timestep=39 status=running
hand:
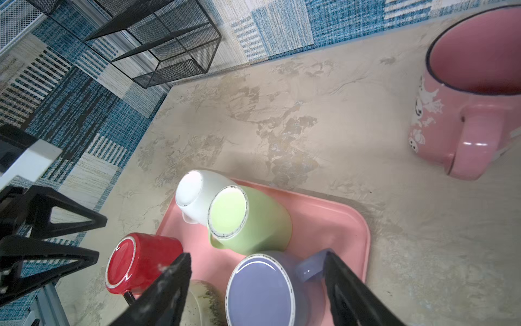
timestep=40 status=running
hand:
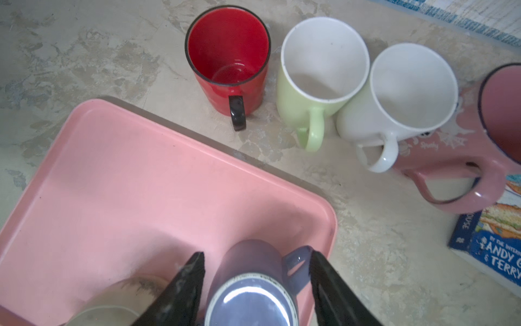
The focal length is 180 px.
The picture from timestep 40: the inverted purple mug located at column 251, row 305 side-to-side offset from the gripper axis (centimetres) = left 0.4
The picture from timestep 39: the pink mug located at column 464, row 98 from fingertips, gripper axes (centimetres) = right 15.9, up 6.4 and forward 8.0
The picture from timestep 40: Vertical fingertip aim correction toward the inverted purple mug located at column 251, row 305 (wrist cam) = down
